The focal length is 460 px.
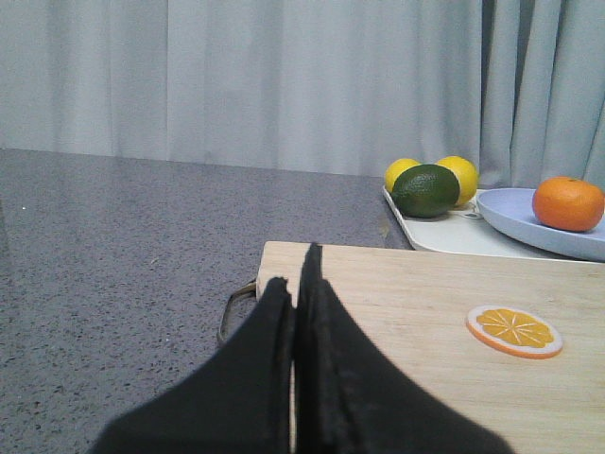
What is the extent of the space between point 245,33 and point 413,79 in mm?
271

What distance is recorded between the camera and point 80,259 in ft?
1.295

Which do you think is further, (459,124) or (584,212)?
(459,124)

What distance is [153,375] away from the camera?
0.257 meters

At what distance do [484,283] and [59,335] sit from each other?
30.8cm

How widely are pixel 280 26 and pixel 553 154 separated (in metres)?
0.494

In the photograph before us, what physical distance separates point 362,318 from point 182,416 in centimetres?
25.5

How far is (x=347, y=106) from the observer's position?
747 mm

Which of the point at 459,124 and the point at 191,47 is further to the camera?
the point at 459,124

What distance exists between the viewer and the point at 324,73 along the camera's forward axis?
0.729m

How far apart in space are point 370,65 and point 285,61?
133mm

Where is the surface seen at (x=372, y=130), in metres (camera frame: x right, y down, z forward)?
(0.115, -0.125, 0.762)

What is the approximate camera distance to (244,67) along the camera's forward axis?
0.720 meters

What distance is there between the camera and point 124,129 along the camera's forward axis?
743 millimetres

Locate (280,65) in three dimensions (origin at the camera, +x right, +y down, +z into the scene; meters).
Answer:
(-0.036, -0.218, 0.722)

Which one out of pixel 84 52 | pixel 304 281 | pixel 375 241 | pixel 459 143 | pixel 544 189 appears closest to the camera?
pixel 304 281

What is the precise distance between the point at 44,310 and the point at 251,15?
53.1 centimetres

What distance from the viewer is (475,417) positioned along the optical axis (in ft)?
0.739

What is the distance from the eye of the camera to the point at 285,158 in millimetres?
771

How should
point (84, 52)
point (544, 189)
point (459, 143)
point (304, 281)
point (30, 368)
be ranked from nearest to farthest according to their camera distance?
1. point (304, 281)
2. point (30, 368)
3. point (544, 189)
4. point (84, 52)
5. point (459, 143)

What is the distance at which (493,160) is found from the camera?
2.555 ft

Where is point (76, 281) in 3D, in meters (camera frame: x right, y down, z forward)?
(-0.174, 0.058, 0.357)

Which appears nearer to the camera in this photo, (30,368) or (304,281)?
(304,281)
